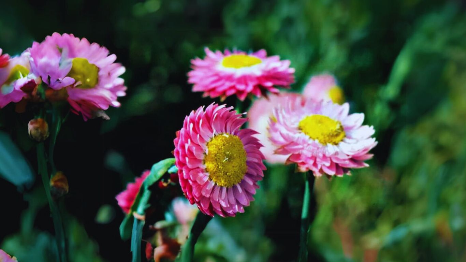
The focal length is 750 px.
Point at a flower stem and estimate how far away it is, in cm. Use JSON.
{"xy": [194, 236], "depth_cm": 21.1}
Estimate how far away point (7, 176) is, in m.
0.233
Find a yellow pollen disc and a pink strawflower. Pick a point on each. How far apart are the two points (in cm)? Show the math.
Yellow pollen disc: at (225, 160), depth ≈ 19.9 cm
Pink strawflower: at (217, 160), depth ≈ 19.9 cm
Offset in the image plane ≈ 0.2 cm
Depth offset = 19.9 − 19.9 = 0.0 cm
Distance = √(offset in the image plane² + depth offset²) = √(0.2² + 0.0²) = 0.2 cm
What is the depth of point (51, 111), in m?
0.200
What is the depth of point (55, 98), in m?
0.199
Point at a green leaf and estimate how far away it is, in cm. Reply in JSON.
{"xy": [145, 195], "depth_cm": 20.9}
